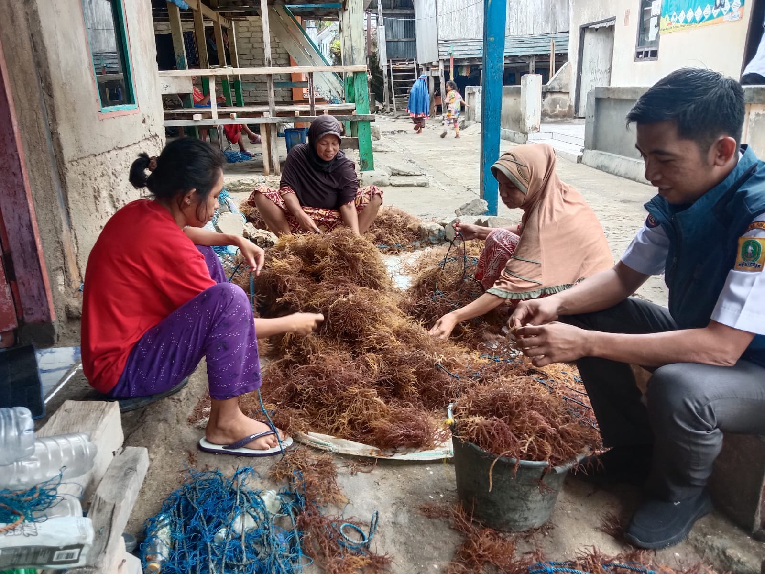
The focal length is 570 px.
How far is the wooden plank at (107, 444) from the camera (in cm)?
164.4
